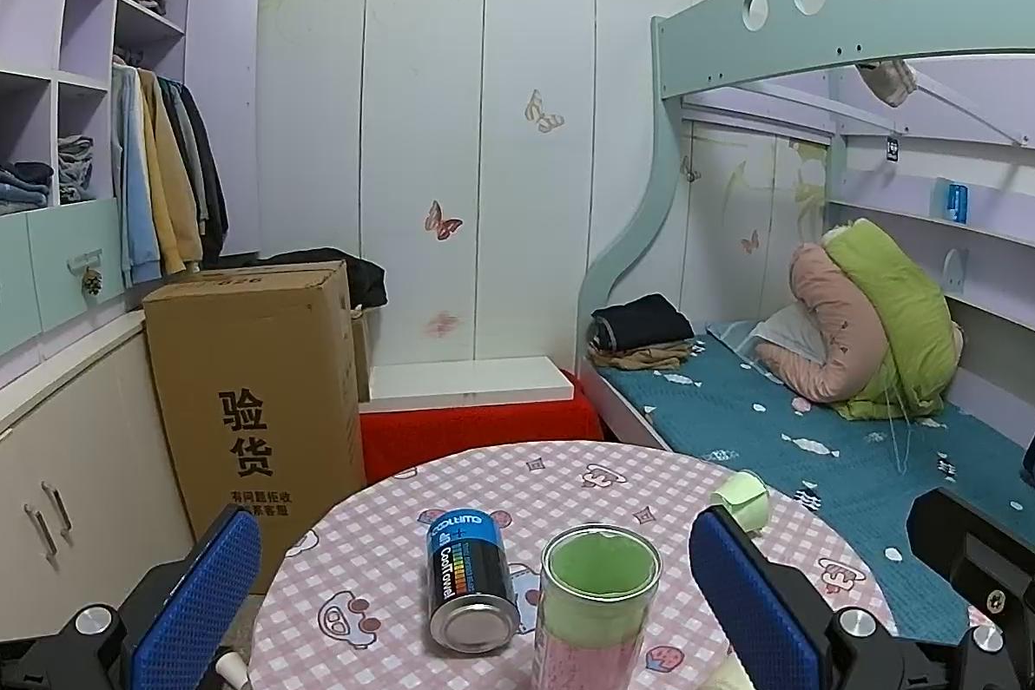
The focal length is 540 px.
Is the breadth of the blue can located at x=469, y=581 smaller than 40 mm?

no

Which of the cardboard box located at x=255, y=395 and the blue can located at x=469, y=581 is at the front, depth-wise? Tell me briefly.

Closer: the blue can

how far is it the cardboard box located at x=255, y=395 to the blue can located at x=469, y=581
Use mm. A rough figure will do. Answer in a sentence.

My estimate is 908 mm.

